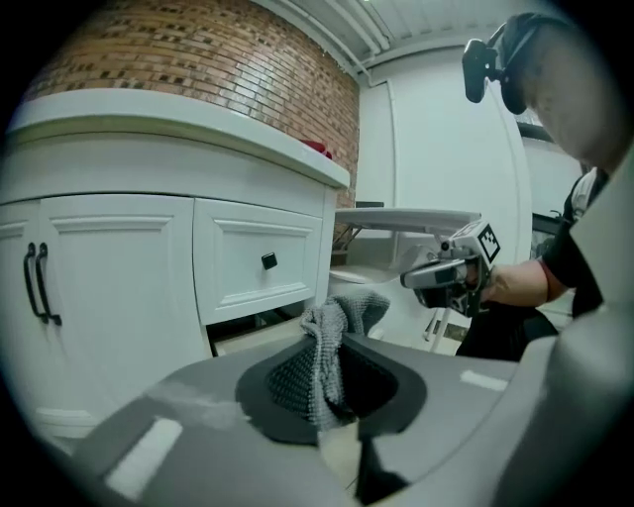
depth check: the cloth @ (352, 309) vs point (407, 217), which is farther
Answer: The more distant is point (407, 217).
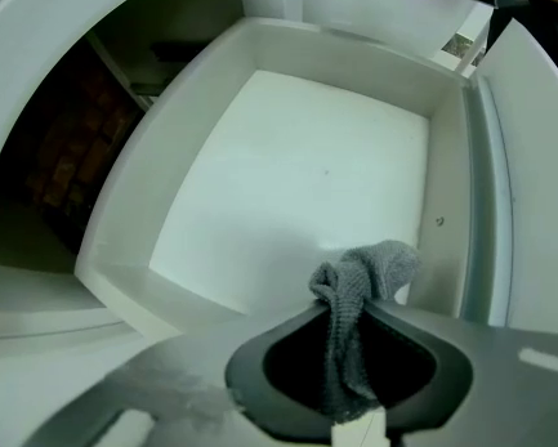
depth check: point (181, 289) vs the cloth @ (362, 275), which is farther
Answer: The more distant is point (181, 289).
